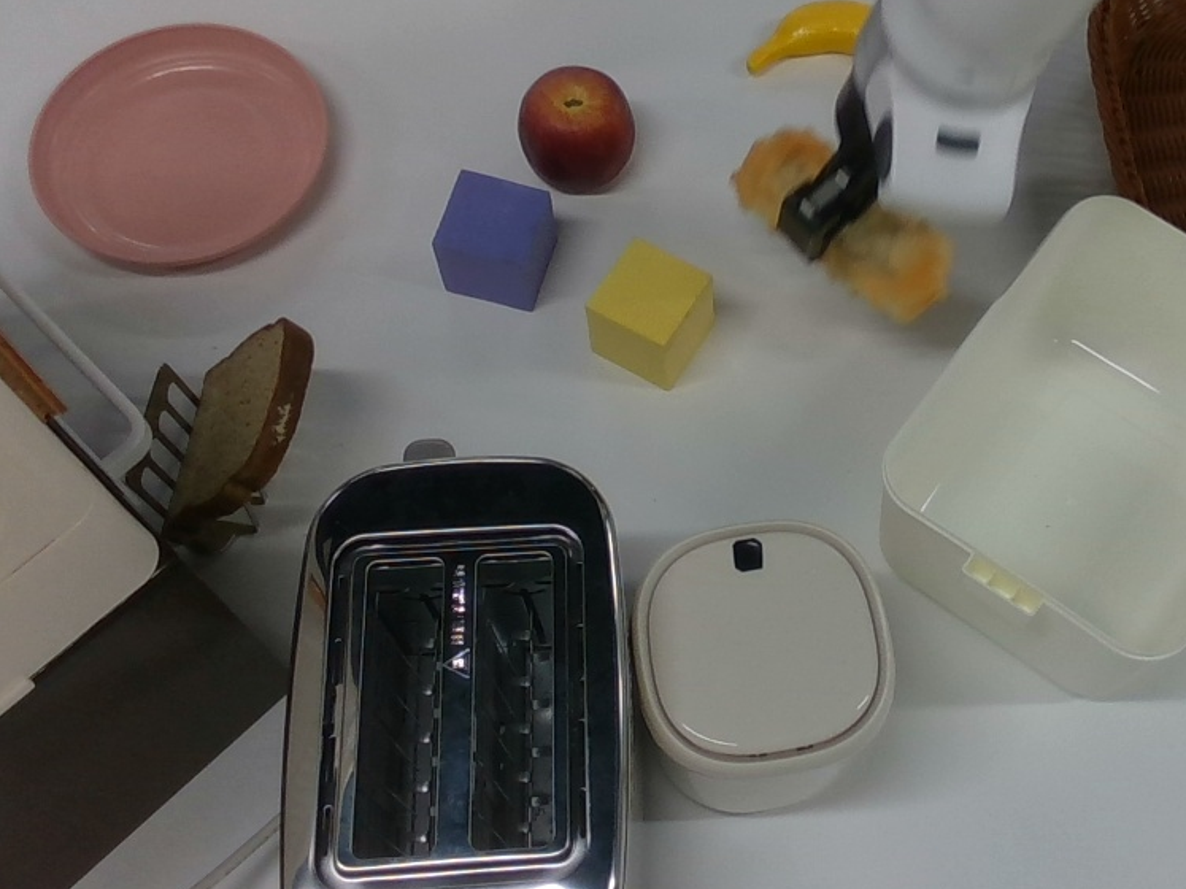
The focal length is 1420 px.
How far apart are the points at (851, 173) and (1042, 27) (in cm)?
17.4
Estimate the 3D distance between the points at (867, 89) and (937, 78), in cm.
4.7
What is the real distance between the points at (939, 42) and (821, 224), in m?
0.151
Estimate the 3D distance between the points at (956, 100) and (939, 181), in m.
0.038
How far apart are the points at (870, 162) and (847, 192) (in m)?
0.031
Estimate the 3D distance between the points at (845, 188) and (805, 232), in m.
0.033
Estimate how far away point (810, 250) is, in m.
0.819
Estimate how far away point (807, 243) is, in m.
0.801
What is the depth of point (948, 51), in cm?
64.3
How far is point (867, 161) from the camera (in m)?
0.750
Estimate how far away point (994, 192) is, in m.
0.677
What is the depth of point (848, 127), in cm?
74.4
